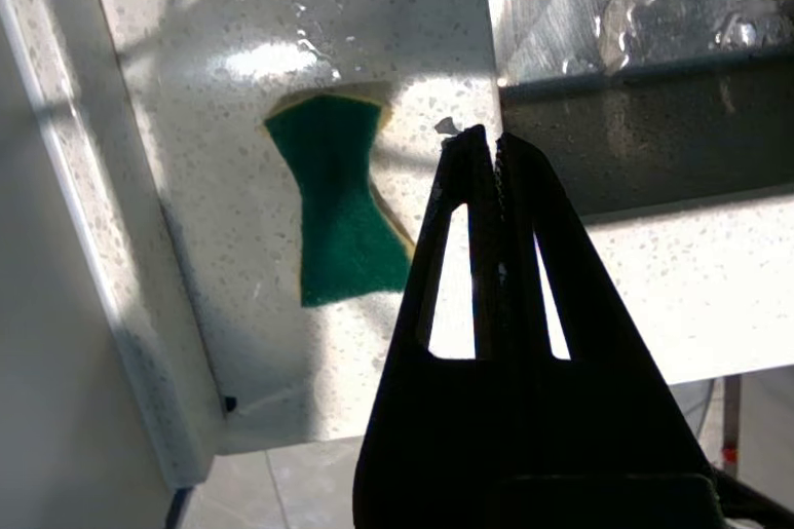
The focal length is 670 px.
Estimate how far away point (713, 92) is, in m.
0.47
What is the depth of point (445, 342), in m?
0.32
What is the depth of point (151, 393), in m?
0.28
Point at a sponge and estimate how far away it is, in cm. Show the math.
Location: (323, 128)
Edge pixels: (319, 96), (360, 295)
Apparent size = √((360 − 319)² + (295 − 96)²) = 203 px
Actual size ≈ 8.9 cm
Distance = focal length × actual size ÷ apparent size = 670 × 8.9 ÷ 203 = 29.4 cm
